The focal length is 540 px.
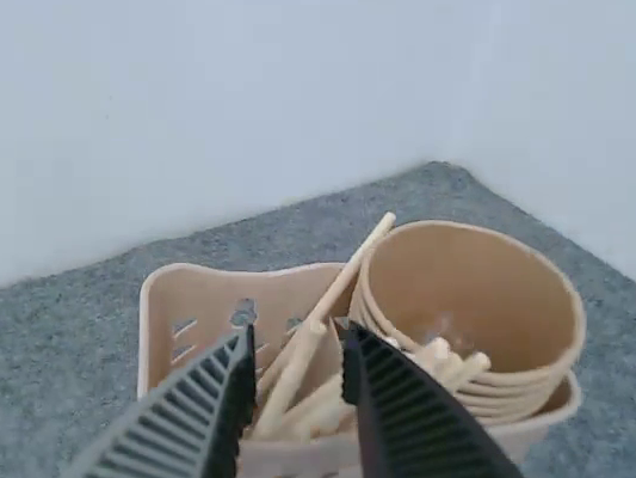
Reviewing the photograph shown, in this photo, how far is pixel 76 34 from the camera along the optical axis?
32.5 centimetres

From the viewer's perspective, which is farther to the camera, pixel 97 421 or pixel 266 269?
pixel 266 269

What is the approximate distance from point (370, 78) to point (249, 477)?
0.436 meters

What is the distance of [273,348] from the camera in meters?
0.226

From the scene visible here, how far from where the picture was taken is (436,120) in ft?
2.122

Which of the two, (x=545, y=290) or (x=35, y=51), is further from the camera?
(x=35, y=51)

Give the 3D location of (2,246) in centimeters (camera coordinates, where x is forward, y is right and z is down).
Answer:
(36.8, -21.9, 0.5)

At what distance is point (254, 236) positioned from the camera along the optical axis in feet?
1.634

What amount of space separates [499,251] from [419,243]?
3.1 centimetres

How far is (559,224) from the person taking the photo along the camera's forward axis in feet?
1.992

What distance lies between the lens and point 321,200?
1.883 ft

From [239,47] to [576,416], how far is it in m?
0.367

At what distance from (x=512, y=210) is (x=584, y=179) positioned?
83 mm

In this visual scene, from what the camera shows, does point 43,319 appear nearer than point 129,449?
No

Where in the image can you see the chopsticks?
[298, 365]

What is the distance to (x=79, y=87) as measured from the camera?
1.128 feet

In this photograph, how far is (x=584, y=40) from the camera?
0.533 meters

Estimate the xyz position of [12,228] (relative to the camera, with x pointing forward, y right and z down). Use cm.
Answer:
(36.6, -21.0, -0.7)

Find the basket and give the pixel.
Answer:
(162,295)

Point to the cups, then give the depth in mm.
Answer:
(474, 295), 226 mm
